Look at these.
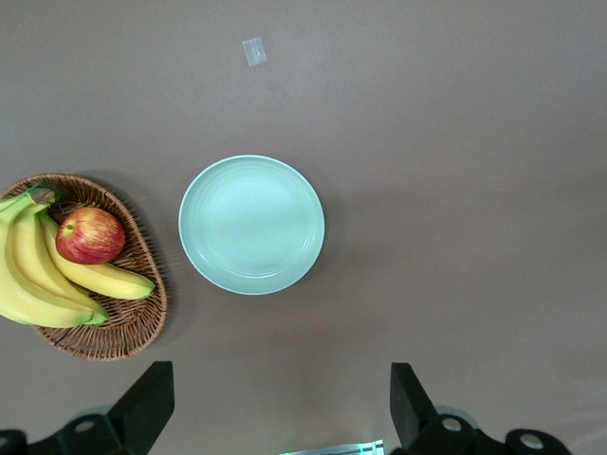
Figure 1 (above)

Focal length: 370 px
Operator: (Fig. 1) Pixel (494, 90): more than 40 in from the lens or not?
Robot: No.
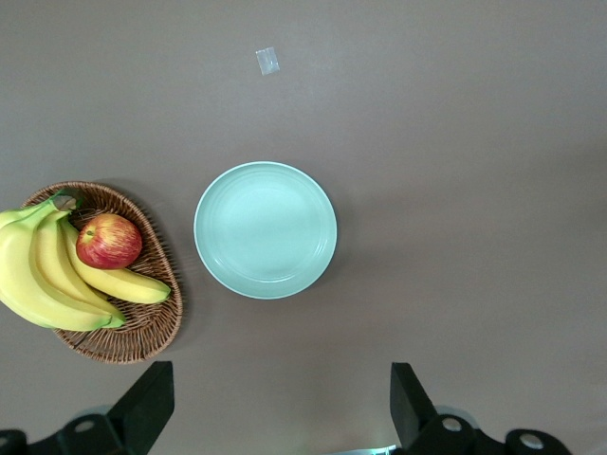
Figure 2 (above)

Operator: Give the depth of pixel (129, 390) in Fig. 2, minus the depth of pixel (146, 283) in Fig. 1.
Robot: -14.8 in.
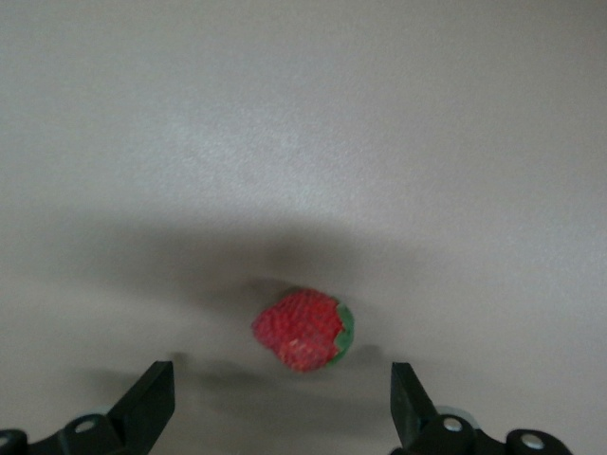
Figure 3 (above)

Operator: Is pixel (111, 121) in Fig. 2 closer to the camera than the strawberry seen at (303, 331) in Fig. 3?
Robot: No.
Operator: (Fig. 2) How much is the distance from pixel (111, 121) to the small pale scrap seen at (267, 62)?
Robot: 8.8 in.
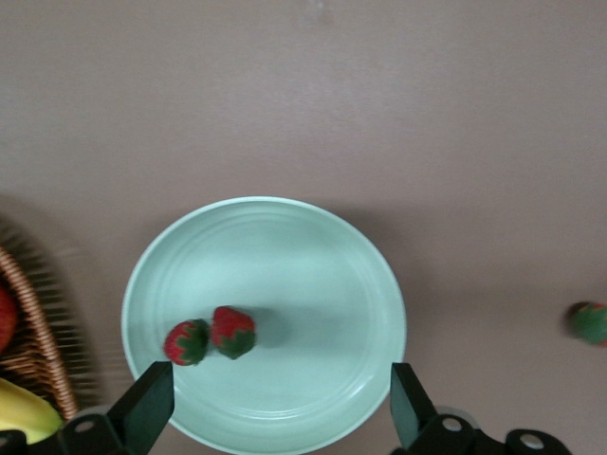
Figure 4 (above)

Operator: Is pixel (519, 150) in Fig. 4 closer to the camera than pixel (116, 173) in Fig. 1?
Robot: Yes.
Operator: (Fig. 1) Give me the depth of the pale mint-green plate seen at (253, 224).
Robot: 20.3 in.
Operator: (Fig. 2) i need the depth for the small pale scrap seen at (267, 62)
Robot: 18.6 in.
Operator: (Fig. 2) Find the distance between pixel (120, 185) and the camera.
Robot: 20.1 in.
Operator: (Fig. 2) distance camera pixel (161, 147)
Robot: 19.7 in.
